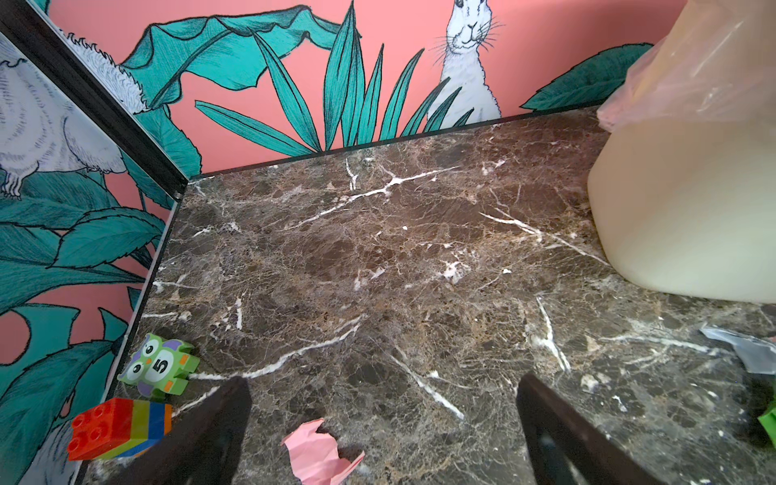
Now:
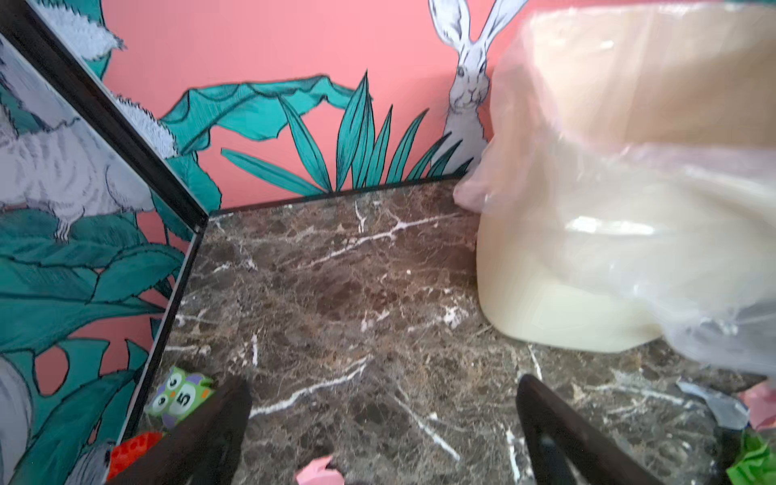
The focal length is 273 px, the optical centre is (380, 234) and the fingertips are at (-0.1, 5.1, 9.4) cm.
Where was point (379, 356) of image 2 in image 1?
[374, 315]
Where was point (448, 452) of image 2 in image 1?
[451, 411]
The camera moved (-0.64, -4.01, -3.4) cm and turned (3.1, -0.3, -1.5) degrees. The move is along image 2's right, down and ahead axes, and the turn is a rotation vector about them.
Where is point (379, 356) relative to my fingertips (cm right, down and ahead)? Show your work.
In image 1: (374, 315)
Lens distortion: small, but non-square pixels can throw off triangulation
Depth ≈ 34.5 cm
Right of the camera ≈ -0.1 cm
Down from the camera ≈ 14.4 cm
Offset = (right, down, depth) - fingertips = (-0.1, 14.4, 34.5) - (-0.1, 5.1, 9.4) = (0.0, 9.3, 25.1) cm
Between the fingers? no
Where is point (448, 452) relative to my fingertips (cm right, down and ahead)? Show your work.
In image 1: (451, 411)
Lens distortion: small, but non-square pixels can throw off triangulation
Depth ≈ 28.3 cm
Right of the camera ≈ 7.1 cm
Down from the camera ≈ 21.2 cm
Offset = (right, down, depth) - fingertips = (7.1, 21.2, 28.3) - (-0.1, 5.1, 9.4) = (7.2, 16.1, 18.9) cm
Between the fingers? no
